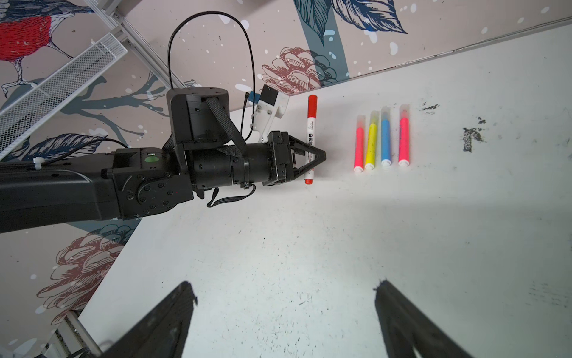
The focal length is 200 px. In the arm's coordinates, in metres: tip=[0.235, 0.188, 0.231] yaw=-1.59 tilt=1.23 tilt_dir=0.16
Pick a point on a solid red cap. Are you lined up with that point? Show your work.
Solid red cap: at (312, 105)
Going straight down, the gripper lands at: (363, 334)
Gap right in the image ≈ 0.009 m (measured in the arm's xy plane; from this camera angle, the point appears left of the landing spot)
Gap up in the image ≈ 0.292 m
Image right, in the arm's axes = (cos(yaw), sin(yaw)) = (cos(-1.59), sin(-1.59)) = (-0.019, -1.000)
Image up, in the arm's axes = (-sin(yaw), cos(yaw)) = (1.000, -0.019)
Move = gap right × image right + gap up × image up = 0.009 × (-0.019, -1.000) + 0.292 × (1.000, -0.019) = (0.292, -0.015) m
New position = tip + move = (0.235, 0.188) + (0.292, -0.015) = (0.527, 0.173) m
Length of the move = √(0.292² + (-0.015)²) = 0.292 m
Lined up (within 0.02 m)? 0.292 ≥ 0.02, so no
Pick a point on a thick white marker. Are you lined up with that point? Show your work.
Thick white marker: at (310, 139)
Going straight down, the gripper lands at: (363, 334)
Gap right in the image ≈ -0.009 m
Gap up in the image ≈ 0.243 m
Image right, in the arm's axes = (cos(yaw), sin(yaw)) = (cos(-1.59), sin(-1.59)) = (-0.019, -1.000)
Image up, in the arm's axes = (-sin(yaw), cos(yaw)) = (1.000, -0.019)
Move = gap right × image right + gap up × image up = -0.009 × (-0.019, -1.000) + 0.243 × (1.000, -0.019) = (0.243, 0.004) m
New position = tip + move = (0.235, 0.188) + (0.243, 0.004) = (0.478, 0.192) m
Length of the move = √(0.243² + 0.004²) = 0.243 m
Lined up (within 0.02 m)? 0.243 ≥ 0.02, so no
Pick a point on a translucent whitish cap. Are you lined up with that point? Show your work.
Translucent whitish cap: at (360, 121)
Going straight down, the gripper lands at: (363, 334)
Gap right in the image ≈ 0.084 m
Gap up in the image ≈ 0.340 m
Image right, in the arm's axes = (cos(yaw), sin(yaw)) = (cos(-1.59), sin(-1.59)) = (-0.019, -1.000)
Image up, in the arm's axes = (-sin(yaw), cos(yaw)) = (1.000, -0.019)
Move = gap right × image right + gap up × image up = 0.084 × (-0.019, -1.000) + 0.340 × (1.000, -0.019) = (0.338, -0.090) m
New position = tip + move = (0.235, 0.188) + (0.338, -0.090) = (0.573, 0.098) m
Length of the move = √(0.338² + (-0.090)²) = 0.350 m
Lined up (within 0.02 m)? 0.350 ≥ 0.02, so no
